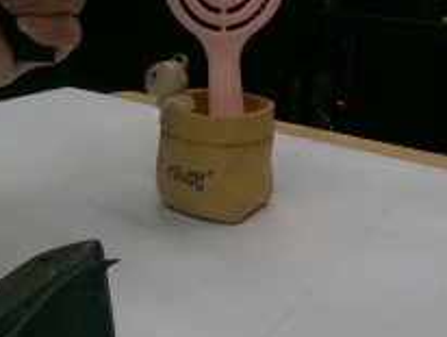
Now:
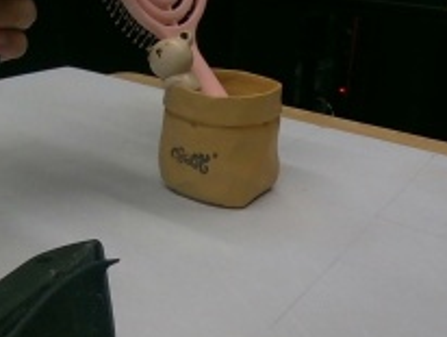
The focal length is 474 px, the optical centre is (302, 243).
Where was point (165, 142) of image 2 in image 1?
[162, 161]
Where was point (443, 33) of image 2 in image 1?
[438, 46]
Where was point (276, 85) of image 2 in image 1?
[269, 104]
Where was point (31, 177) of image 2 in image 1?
[30, 196]
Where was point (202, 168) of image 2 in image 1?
[198, 185]
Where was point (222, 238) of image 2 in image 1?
[217, 253]
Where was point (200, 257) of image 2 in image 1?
[196, 273]
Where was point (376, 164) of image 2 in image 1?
[370, 177]
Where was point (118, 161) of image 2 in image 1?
[116, 179]
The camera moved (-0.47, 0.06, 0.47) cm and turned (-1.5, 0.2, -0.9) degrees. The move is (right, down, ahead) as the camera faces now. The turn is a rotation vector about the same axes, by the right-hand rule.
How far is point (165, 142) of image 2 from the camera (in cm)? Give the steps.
Same point in image 1: (162, 161)
Lens distortion: small
Without the rotation = (162, 161) rotated by (1.5, -0.2, 0.9) degrees = (161, 146)
Parallax in x = 161 − 165 = -4 px, too small to triangulate
Depth by eye ≈ 31.8 cm
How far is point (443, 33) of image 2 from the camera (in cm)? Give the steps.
Same point in image 1: (438, 46)
Lens distortion: small
Without the rotation = (438, 46) rotated by (1.5, -0.2, 0.9) degrees = (441, 34)
Parallax in x = 441 − 443 = -2 px, too small to triangulate
Depth by eye ≈ 162.2 cm
